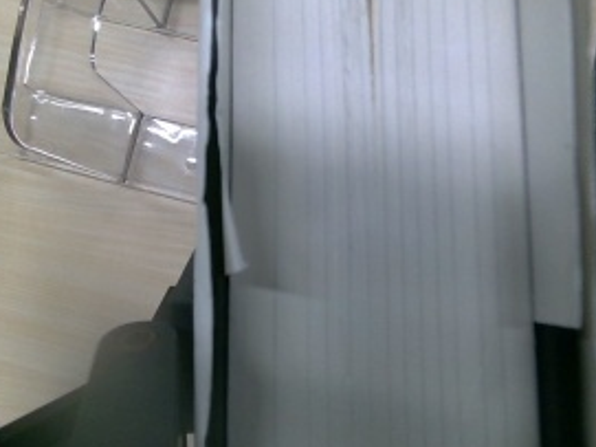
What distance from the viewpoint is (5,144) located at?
1.015 feet

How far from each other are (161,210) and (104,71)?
9.7 cm

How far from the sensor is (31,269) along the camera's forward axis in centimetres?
30.6

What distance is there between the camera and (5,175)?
1.013 ft

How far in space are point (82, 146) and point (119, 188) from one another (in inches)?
1.45

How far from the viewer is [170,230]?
0.989 feet

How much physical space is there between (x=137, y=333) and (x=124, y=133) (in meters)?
0.257

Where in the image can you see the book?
(379,186)

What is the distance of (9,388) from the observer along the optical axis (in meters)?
0.304

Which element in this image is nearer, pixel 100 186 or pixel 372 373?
pixel 372 373

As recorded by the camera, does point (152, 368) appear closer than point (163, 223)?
Yes

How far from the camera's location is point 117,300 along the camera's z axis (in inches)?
11.89

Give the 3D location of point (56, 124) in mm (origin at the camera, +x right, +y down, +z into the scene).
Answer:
(-157, -64, 307)

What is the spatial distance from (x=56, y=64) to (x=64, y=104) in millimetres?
27

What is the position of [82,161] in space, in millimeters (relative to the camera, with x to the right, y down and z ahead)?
(-139, -40, 306)

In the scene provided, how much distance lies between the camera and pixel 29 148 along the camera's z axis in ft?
1.011

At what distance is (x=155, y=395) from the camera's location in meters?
0.062
